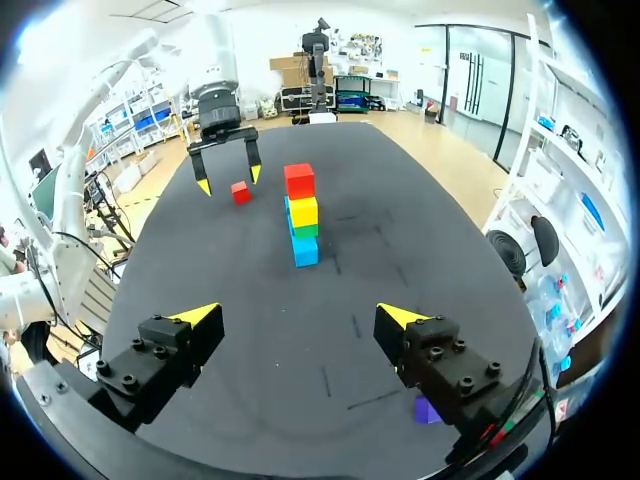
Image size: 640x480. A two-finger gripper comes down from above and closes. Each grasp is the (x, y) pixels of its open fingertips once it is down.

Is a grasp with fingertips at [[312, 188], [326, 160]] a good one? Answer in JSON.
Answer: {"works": false, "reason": "finger_hits_object"}

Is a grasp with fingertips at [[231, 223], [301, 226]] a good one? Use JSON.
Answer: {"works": false, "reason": "misses"}

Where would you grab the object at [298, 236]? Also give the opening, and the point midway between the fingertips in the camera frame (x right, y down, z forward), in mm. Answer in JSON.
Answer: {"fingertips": [[279, 203], [324, 197]], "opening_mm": 52, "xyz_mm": [-6, -38, 238]}

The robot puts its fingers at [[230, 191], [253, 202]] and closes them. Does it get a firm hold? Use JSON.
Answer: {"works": true}

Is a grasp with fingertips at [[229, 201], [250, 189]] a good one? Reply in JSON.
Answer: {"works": true}

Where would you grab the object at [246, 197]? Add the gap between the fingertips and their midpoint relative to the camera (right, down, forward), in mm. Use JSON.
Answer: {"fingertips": [[229, 200], [253, 191]], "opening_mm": 50, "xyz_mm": [-128, -72, 395]}

